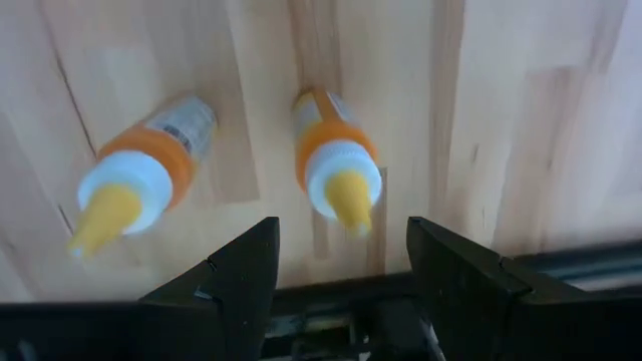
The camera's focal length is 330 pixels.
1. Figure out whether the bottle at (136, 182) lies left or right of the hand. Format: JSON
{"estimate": "left"}
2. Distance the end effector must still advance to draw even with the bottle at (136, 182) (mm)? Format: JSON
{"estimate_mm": 6}
